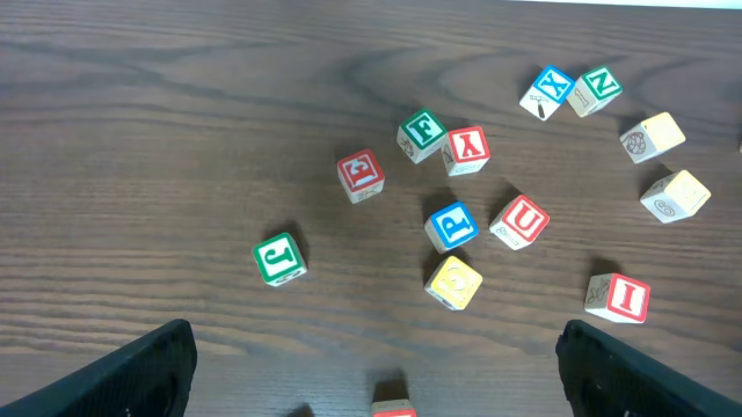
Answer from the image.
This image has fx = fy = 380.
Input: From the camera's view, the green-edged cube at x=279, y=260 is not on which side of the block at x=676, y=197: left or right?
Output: Right.
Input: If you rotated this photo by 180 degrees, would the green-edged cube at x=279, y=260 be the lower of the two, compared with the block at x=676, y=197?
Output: No.
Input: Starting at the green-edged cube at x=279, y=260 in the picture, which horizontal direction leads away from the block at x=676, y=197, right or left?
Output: Left.
